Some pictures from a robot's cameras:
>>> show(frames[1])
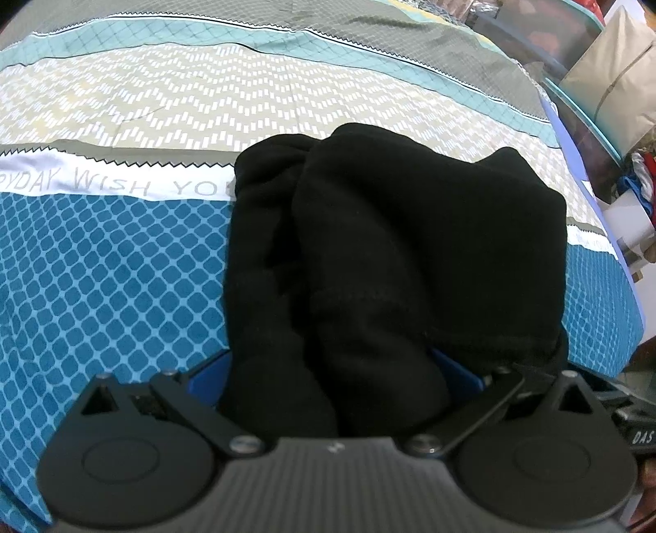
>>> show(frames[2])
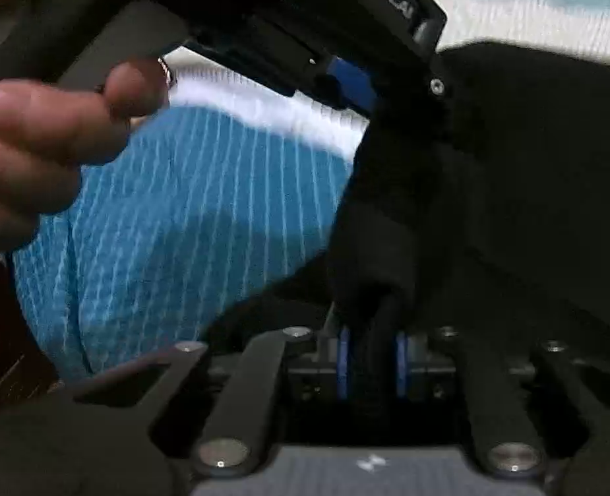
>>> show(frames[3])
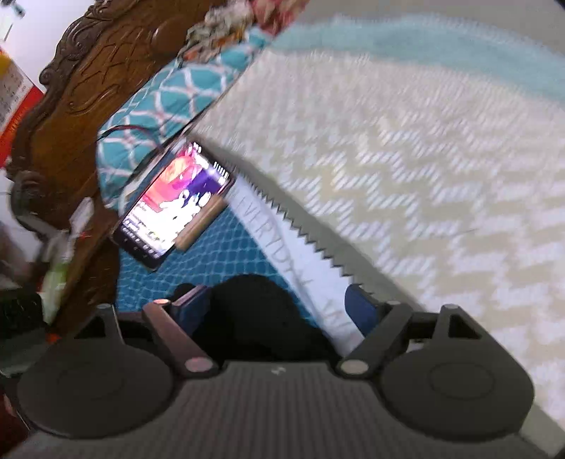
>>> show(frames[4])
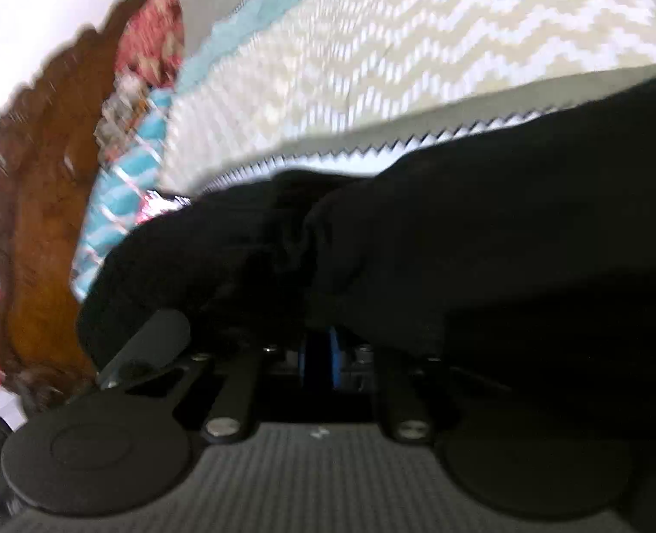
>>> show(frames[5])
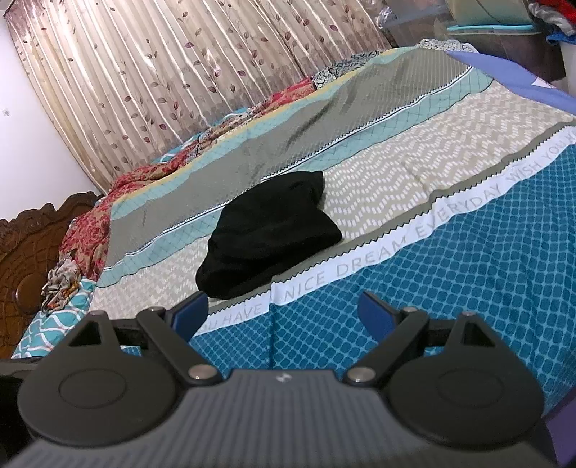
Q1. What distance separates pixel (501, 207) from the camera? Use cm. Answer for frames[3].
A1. The z-distance from the camera to pixel (501, 207) is 17.5 centimetres.

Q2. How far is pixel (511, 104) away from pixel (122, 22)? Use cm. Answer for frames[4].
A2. Pixel (511, 104) and pixel (122, 22) are 135.2 centimetres apart.

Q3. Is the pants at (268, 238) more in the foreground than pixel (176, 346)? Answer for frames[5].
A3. no

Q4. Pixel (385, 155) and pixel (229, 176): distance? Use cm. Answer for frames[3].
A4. The estimated distance from pixel (229, 176) to pixel (385, 155) is 19.0 centimetres.

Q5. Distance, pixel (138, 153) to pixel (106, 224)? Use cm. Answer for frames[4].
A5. Pixel (138, 153) and pixel (106, 224) are 16.9 centimetres apart.

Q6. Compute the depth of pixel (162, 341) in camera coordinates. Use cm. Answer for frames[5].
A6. Pixel (162, 341) is at a depth of 6.8 centimetres.

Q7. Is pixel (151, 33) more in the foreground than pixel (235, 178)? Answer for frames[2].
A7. yes

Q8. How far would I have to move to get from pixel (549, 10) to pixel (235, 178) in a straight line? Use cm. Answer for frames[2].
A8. Between pixel (549, 10) and pixel (235, 178), the distance is 39.9 centimetres.

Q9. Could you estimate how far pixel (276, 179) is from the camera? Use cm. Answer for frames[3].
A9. The depth of pixel (276, 179) is 32.8 centimetres.

